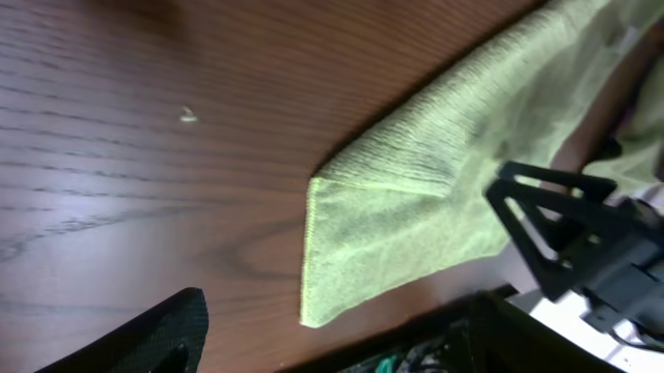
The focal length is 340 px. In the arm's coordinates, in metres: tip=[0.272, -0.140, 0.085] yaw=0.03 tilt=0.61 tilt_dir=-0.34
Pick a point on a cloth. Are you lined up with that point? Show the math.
Cloth: at (414, 197)
Going straight down, the gripper lands at: (221, 149)
Offset right in the picture ≈ 0.135 m
Offset up in the picture ≈ -0.084 m
Picture right, in the arm's axes = (cos(yaw), sin(yaw)) = (cos(0.03), sin(0.03)) = (1.000, 0.030)
Picture up, in the arm's axes = (-sin(yaw), cos(yaw)) = (-0.030, 1.000)
Move = offset right × picture right + offset up × picture up = 0.135 × (1.000, 0.030) + (-0.084) × (-0.030, 1.000) = (0.138, -0.080) m
New position = tip + move = (0.272, -0.140) + (0.138, -0.080) = (0.410, -0.220) m
Distance to move = √(0.138² + (-0.080)²) = 0.160 m
Lined up (within 0.02 m)? 0.160 ≥ 0.02, so no
